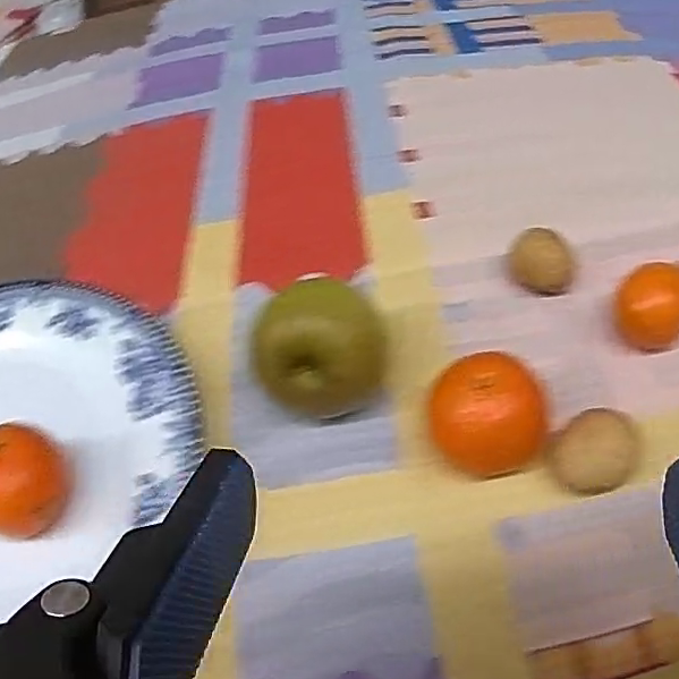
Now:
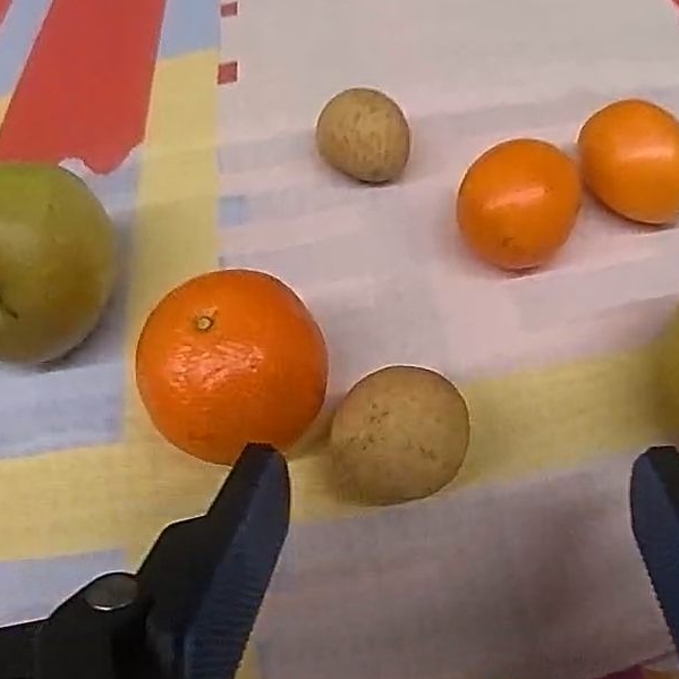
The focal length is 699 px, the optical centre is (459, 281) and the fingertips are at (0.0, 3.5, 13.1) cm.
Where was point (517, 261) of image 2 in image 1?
[653, 343]
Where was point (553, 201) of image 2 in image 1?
[676, 303]
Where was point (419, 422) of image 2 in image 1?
[612, 443]
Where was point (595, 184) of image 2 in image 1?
out of view
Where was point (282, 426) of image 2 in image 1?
[526, 450]
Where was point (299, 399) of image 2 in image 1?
[535, 432]
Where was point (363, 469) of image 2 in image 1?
[577, 474]
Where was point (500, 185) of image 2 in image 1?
[642, 293]
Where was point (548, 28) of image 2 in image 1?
[653, 170]
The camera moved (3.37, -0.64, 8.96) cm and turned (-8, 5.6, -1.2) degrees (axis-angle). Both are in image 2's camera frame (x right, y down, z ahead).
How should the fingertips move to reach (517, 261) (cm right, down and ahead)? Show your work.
Match in image 1: (653, 343)
Lens distortion: too large to triangulate
Estimated depth: about 17.3 cm
Right of the camera = (x - centre x) * depth / focal length = (517 - 459) * 17.3 / 699 = 1.4 cm
Down from the camera = (y - centre y) * depth / focal length = (261 - 281) * 17.3 / 699 = -0.5 cm
From the fingertips = (right, down, depth) - fingertips = (1.4, -0.5, 17.3) - (0.0, 3.5, 13.1) = (1.4, -4.0, 4.2) cm
Would the fingertips close on that exact spot? no
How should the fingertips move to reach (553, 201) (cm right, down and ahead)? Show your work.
Match in image 1: (676, 303)
Lens distortion: too large to triangulate
Estimated depth: about 16.7 cm
Right of the camera = (x - centre x) * depth / focal length = (553 - 459) * 16.7 / 699 = 2.2 cm
Down from the camera = (y - centre y) * depth / focal length = (201 - 281) * 16.7 / 699 = -1.9 cm
From the fingertips = (right, down, depth) - fingertips = (2.2, -1.9, 16.7) - (0.0, 3.5, 13.1) = (2.2, -5.4, 3.6) cm
Would the fingertips close on that exact spot? no
